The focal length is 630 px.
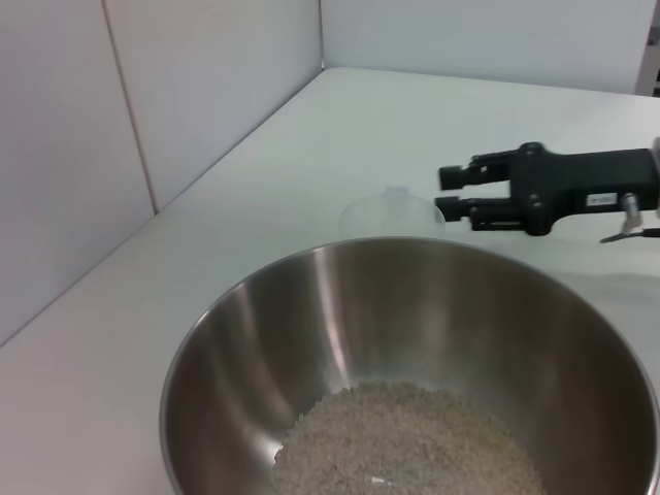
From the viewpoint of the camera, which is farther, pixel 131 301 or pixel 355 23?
pixel 355 23

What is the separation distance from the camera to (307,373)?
0.38 meters

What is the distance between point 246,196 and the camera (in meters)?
0.59

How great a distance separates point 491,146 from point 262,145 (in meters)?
0.24

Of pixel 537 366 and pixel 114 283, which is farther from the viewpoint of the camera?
pixel 114 283

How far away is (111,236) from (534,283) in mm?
347

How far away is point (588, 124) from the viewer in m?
0.67

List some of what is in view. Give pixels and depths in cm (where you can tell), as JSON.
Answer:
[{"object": "rice", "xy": [407, 437], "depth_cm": 36.2}, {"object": "clear grain cup", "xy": [393, 215]}]

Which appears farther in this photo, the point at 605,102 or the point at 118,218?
the point at 605,102

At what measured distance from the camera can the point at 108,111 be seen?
502mm

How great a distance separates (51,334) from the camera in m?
0.46

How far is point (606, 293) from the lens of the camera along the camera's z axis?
0.45 m

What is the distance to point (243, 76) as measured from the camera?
0.67m

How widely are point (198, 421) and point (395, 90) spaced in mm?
560

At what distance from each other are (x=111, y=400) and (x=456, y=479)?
0.716 feet

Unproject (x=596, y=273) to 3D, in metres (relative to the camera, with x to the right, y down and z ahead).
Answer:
(0.204, 0.018, 0.472)

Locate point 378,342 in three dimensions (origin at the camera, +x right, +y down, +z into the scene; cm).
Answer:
(3.5, 5.9, 39.6)

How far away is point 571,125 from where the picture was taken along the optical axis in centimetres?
66.5
